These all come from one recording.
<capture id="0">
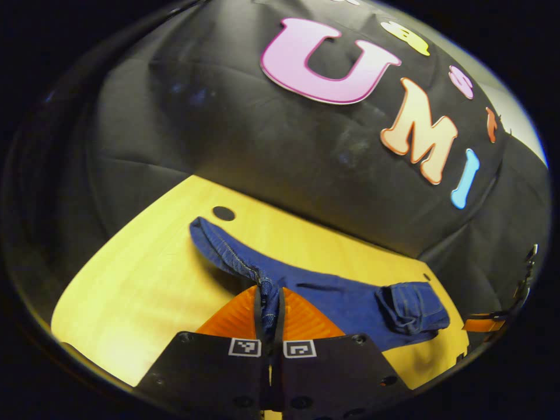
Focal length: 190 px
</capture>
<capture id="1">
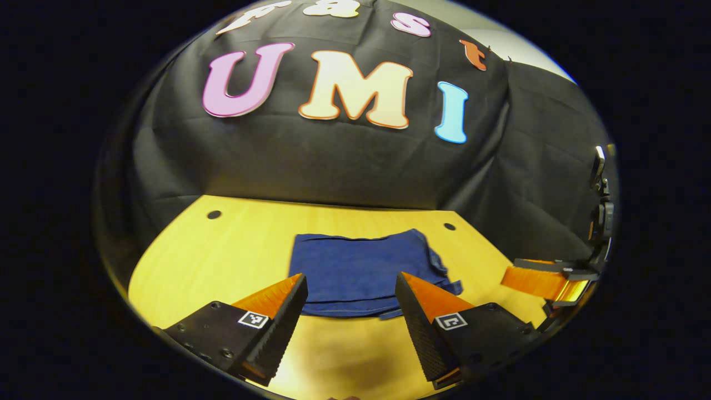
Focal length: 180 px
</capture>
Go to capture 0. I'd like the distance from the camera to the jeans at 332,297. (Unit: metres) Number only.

0.25

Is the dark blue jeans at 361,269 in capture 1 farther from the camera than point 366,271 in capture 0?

No

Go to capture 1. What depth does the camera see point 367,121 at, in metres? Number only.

0.48

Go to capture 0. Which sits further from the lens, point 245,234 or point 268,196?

point 268,196

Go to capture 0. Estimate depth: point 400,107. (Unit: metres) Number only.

0.36

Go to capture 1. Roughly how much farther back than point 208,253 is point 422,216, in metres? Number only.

0.36

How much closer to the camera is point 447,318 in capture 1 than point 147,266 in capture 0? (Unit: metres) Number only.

0.12

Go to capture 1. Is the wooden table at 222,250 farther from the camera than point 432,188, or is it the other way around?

point 432,188

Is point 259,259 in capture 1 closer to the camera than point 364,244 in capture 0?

Yes

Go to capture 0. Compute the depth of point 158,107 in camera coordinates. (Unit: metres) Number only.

0.33

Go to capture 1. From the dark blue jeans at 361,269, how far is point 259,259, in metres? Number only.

0.22

